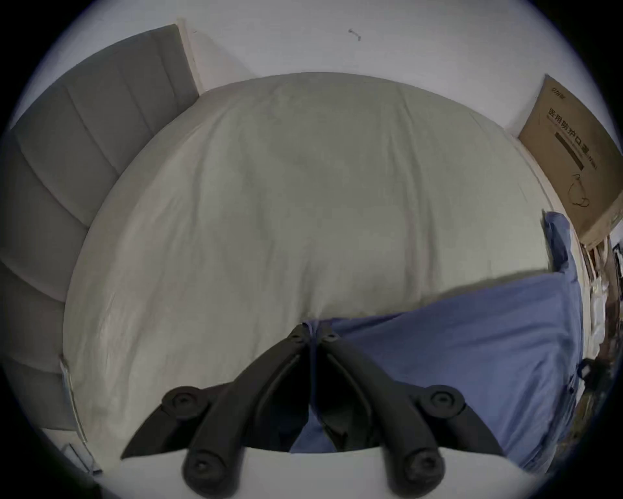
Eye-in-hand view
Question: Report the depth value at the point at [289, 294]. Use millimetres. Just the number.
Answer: 135

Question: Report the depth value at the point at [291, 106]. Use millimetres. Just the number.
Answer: 283

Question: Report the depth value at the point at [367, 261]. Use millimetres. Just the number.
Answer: 145

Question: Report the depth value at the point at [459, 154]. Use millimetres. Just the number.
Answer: 221

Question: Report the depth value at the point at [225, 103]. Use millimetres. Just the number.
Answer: 334

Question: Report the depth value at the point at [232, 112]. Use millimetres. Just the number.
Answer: 292

